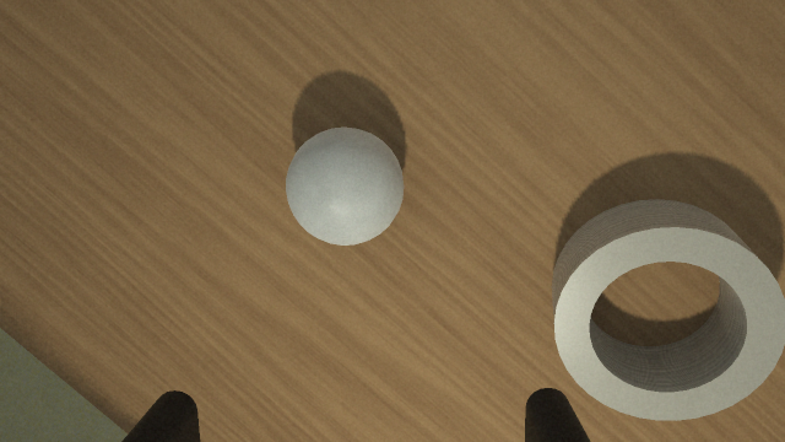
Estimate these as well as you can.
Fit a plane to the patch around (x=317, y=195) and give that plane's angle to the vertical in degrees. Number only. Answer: 79
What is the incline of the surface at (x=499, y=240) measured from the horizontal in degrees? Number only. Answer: 0
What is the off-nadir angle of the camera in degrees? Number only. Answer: 23
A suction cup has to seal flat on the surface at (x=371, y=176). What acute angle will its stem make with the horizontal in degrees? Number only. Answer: 41
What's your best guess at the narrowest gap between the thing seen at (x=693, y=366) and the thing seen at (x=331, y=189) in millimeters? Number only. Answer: 98
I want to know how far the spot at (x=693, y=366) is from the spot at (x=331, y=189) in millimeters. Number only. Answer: 223
